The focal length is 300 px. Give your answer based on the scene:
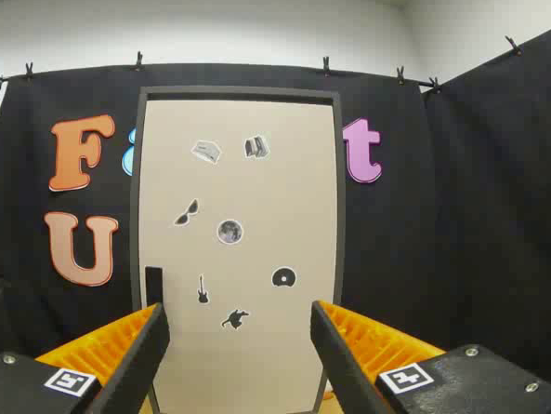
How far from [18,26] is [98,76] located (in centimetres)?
118.3

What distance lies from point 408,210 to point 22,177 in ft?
4.868

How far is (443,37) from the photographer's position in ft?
4.859

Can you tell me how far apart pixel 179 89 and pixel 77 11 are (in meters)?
1.649

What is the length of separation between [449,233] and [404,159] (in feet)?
1.336

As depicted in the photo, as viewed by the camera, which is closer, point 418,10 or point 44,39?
point 44,39

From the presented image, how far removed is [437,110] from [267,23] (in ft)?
3.639

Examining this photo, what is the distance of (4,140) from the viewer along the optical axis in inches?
31.56

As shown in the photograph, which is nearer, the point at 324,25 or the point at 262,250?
the point at 262,250

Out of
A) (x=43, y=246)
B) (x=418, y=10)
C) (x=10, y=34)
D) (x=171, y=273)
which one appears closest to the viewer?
(x=171, y=273)

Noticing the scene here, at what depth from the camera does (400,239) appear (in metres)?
1.118

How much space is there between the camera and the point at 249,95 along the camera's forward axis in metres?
0.512

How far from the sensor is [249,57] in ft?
4.700

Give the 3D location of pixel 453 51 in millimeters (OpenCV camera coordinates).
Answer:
(1184, -1066, 1440)

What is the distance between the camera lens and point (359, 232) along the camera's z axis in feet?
3.577

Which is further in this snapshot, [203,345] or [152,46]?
[152,46]

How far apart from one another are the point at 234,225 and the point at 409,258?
34.94 inches

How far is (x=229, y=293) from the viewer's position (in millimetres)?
494

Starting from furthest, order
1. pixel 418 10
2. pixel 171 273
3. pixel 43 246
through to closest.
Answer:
pixel 418 10
pixel 43 246
pixel 171 273

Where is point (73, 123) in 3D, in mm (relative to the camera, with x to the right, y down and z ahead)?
(-730, -340, 894)

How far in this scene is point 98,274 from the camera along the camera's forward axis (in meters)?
0.865

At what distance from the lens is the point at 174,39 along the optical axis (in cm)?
133.8

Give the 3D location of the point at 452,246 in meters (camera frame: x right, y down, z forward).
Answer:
(0.745, 0.202, 1.118)
